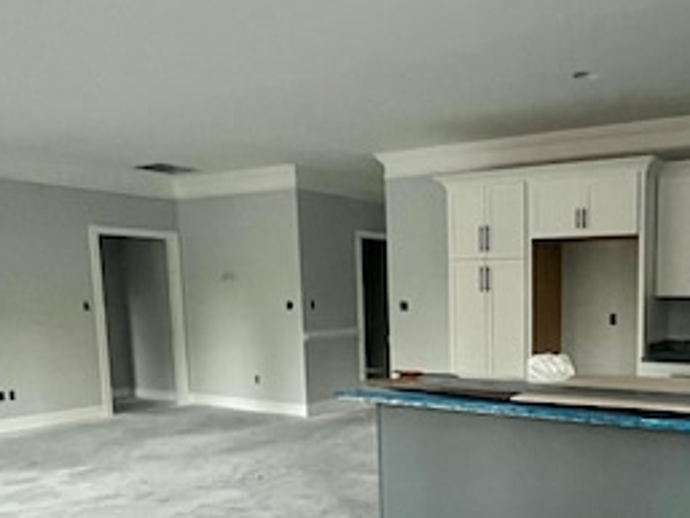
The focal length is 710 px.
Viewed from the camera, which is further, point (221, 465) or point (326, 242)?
point (326, 242)

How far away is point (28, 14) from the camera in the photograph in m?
3.98

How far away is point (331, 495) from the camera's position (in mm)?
4698

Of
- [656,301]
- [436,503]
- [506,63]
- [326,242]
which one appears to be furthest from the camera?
[326,242]

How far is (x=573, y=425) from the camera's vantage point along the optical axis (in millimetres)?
2958

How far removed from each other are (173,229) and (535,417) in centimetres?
661

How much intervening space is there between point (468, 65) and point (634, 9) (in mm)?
1151

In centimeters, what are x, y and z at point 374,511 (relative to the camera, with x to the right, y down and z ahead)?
(19, 156, 427)

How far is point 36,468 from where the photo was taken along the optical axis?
6.03 m

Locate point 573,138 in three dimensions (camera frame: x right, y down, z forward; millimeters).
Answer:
(1868, -966, 5654)

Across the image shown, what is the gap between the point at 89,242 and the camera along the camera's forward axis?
8281 millimetres

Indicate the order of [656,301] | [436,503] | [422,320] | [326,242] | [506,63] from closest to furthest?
[436,503]
[506,63]
[656,301]
[422,320]
[326,242]

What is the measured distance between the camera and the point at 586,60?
13.0 ft

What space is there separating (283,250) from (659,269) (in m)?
4.16

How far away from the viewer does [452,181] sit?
6065 mm

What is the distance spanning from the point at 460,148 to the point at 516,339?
5.94 feet

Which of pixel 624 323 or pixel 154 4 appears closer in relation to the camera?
pixel 154 4

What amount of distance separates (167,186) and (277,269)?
67.4 inches

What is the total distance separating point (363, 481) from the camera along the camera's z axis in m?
5.00

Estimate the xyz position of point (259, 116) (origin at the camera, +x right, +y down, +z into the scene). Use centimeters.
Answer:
(-51, -97, 571)

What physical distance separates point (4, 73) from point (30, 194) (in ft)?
10.6

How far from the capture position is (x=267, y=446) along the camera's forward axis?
20.7 ft

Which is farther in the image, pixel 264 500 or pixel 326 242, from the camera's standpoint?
pixel 326 242
